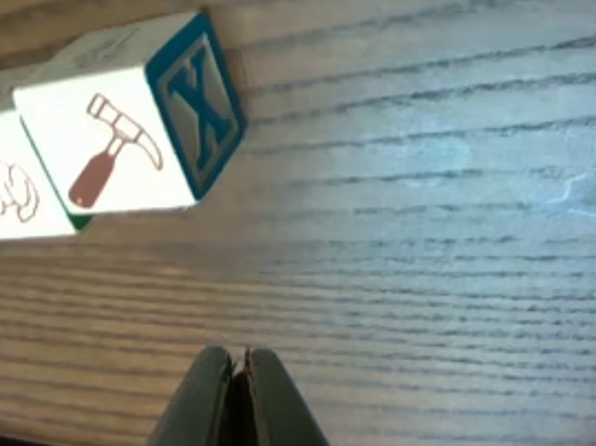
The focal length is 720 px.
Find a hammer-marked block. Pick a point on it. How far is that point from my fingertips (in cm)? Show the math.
Where the fingertips would meet: pixel (233, 388), depth ~ 9.5 cm
Hammer-marked block: pixel (135, 120), depth ~ 12.9 cm
Ahead = object depth - fingertip depth = 12.9 - 9.5 = 3.4 cm
Right of the fingertips ~ -1.8 cm
Down from the fingertips ~ -3.6 cm
Distance = sqrt(ahead**2 + right**2 + down**2) = sqrt(3.4**2 + (-1.8)**2 + (-3.6)**2) = 5.3 cm
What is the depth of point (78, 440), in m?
0.248
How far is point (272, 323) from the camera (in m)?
0.186
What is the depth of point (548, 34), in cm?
12.6
